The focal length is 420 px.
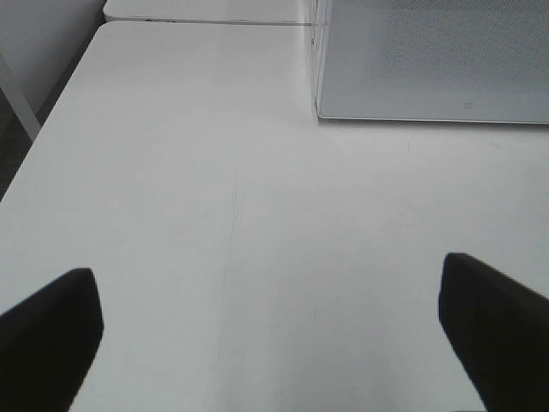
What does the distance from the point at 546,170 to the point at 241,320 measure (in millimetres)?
381

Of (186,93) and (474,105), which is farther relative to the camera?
(186,93)

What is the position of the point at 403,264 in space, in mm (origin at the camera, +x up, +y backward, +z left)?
(-75, -410, -126)

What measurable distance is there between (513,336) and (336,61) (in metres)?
0.409

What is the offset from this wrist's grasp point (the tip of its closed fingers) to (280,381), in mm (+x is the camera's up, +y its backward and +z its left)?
(-124, -221, -7)

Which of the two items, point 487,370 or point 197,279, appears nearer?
point 487,370

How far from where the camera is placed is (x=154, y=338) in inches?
14.38

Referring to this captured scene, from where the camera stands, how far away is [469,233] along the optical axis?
0.431 m

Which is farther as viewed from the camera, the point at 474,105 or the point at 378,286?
the point at 474,105

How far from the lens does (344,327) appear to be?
0.370 meters

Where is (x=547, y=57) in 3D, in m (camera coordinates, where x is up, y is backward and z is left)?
(0.137, -0.454, -0.292)

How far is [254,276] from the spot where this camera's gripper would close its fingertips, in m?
0.288

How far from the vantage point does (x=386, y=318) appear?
0.376 m

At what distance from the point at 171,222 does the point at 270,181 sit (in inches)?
4.66

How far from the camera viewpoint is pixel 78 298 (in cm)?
10.8

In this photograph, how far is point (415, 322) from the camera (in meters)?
0.373

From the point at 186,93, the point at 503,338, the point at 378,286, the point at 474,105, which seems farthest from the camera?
the point at 186,93

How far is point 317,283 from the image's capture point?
398mm

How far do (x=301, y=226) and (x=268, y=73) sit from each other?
270mm

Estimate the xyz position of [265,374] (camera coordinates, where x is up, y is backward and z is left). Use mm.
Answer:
(-152, -346, 6)

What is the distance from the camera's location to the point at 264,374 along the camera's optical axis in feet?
1.134

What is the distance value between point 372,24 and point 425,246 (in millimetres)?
229

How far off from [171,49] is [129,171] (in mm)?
253

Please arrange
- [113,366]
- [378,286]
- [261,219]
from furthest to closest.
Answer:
[261,219], [378,286], [113,366]

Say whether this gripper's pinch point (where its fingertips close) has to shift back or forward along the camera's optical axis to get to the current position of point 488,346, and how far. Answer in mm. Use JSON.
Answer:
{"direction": "back", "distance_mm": 21}

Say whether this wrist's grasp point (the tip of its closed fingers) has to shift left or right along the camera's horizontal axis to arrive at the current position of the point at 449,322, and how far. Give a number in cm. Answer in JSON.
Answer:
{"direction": "right", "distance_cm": 4.9}

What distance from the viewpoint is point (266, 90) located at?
0.588m
